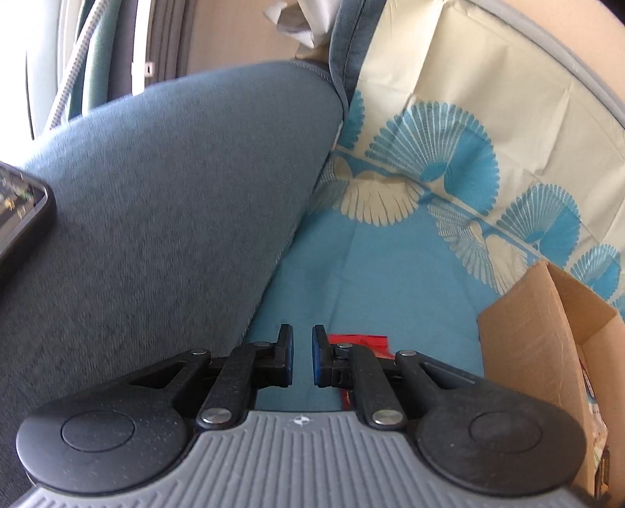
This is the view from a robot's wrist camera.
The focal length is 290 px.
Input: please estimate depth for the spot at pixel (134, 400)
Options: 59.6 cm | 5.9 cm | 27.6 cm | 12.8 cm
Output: 5.9 cm
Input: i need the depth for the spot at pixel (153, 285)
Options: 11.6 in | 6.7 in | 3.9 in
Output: 3.9 in
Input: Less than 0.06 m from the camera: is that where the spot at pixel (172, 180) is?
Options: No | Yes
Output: No
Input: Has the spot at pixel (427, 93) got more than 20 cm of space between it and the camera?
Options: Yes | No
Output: Yes
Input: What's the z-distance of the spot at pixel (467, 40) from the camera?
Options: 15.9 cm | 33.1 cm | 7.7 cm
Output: 33.1 cm
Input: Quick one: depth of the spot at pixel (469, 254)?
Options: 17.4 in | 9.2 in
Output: 17.4 in
